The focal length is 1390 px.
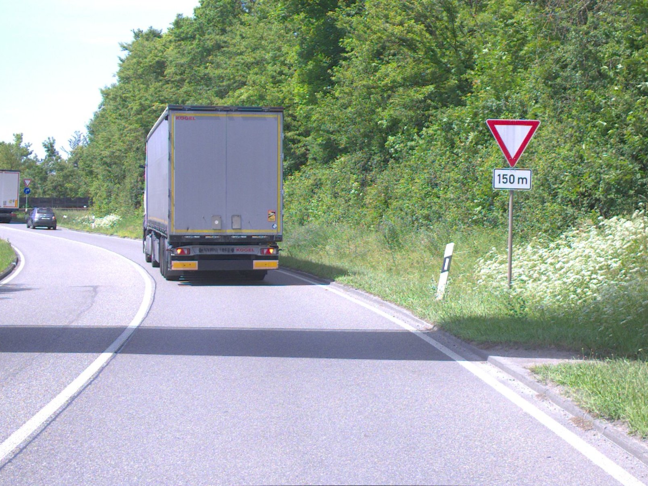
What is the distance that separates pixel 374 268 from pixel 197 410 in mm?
22231

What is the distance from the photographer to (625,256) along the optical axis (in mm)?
19378

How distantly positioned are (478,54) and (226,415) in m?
31.0

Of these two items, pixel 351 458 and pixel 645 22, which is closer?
pixel 351 458

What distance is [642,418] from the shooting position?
9.55m

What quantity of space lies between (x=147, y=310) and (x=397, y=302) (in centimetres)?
422

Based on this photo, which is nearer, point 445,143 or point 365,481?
point 365,481

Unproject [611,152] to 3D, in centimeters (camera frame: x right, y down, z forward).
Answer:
(527, -165, 2536)

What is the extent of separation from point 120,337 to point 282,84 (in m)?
45.4

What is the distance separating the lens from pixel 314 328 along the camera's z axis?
19152 millimetres

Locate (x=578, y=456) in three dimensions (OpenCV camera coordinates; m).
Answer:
(1.64, 1.37, 8.91)

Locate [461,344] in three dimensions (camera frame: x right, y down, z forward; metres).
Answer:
(1.63, 1.21, 16.52)

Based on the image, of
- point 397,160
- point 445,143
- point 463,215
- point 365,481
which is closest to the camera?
point 365,481

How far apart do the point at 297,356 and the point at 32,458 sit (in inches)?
263

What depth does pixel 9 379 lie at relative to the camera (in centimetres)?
1337

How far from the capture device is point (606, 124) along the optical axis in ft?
84.5

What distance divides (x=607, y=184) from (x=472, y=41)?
15763 millimetres

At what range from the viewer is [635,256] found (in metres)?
19.3

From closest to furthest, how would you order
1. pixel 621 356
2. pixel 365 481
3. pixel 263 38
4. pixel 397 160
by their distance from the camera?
1. pixel 365 481
2. pixel 621 356
3. pixel 397 160
4. pixel 263 38

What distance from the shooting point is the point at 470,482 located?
26.5 feet

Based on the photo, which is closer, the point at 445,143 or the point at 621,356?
the point at 621,356

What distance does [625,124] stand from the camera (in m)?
25.4

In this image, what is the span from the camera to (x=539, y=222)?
28485 mm
